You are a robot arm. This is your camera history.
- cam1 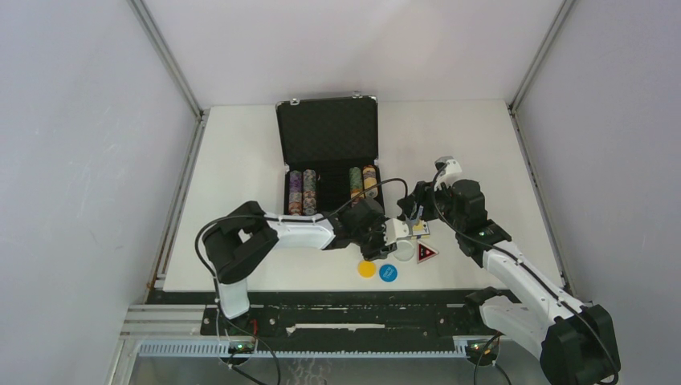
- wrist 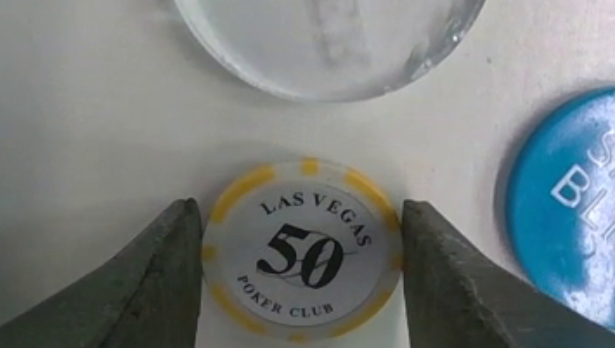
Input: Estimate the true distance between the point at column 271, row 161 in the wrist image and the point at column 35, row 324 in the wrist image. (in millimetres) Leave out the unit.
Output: 72
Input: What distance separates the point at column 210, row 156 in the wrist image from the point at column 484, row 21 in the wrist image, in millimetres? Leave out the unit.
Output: 62
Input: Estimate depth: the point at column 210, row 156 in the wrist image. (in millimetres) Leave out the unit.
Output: 152
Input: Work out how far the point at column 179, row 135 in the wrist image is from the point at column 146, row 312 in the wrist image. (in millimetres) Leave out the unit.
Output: 62
